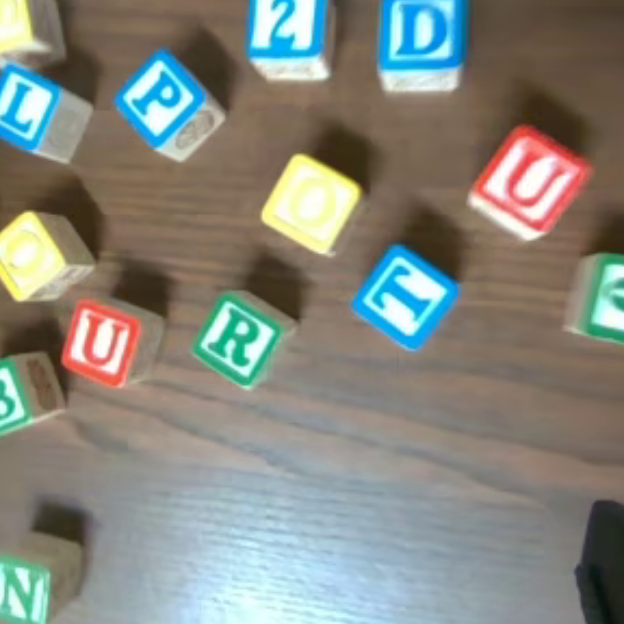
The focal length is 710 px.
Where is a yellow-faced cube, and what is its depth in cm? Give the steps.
Location: (317, 196)
Edge pixels: (275, 185), (346, 223)
Apparent span = sqrt((346 - 275)**2 + (223 - 185)**2) = 81 px
True span ~ 3.1 cm
Distance = focal length * true span / apparent span = 710 * 3.1 / 81 = 27.2 cm
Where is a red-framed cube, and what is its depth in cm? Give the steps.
Location: (529, 185)
Edge pixels: (501, 227), (556, 144)
Apparent span = sqrt((556 - 501)**2 + (227 - 144)**2) = 100 px
True span ~ 3.4 cm
Distance = focal length * true span / apparent span = 710 * 3.4 / 100 = 24.1 cm
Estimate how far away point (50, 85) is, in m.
0.296
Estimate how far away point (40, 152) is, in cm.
30.6
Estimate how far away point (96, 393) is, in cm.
33.1
